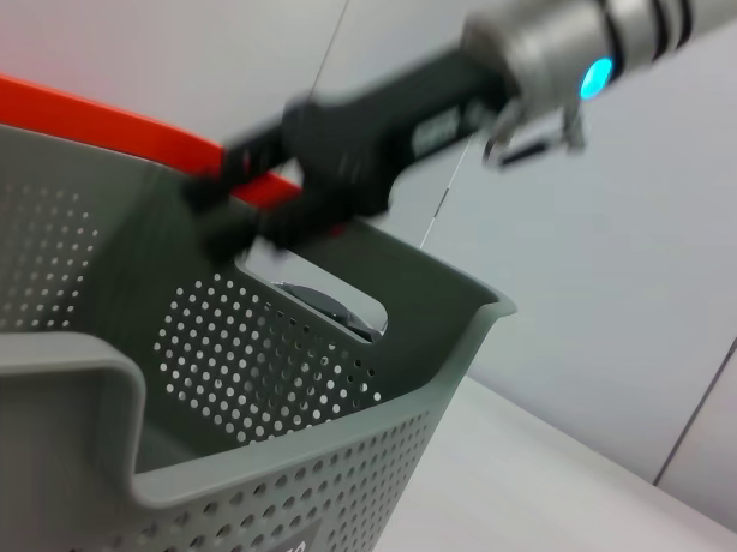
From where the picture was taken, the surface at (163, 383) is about 18.5 inches away.
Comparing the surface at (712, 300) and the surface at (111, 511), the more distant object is the surface at (712, 300).
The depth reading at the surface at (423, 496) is 22.1 inches.
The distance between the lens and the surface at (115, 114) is 16.4 inches.
